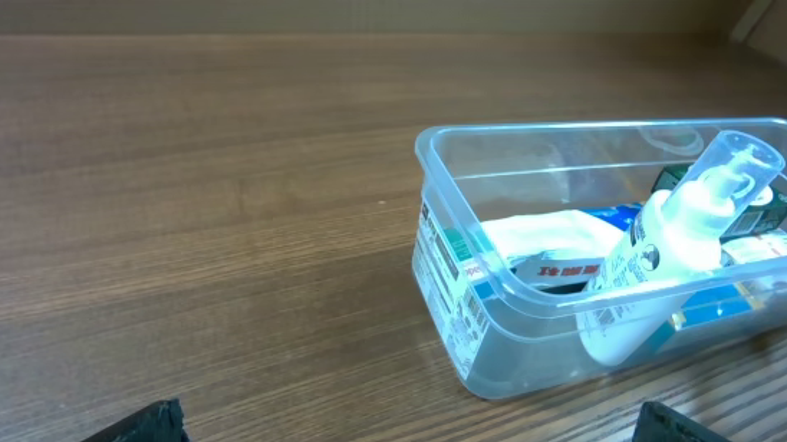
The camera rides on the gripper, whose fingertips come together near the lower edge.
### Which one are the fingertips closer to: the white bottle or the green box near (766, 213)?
the white bottle

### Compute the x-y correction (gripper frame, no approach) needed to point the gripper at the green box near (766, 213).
right 9.6 inches; down 1.5 inches

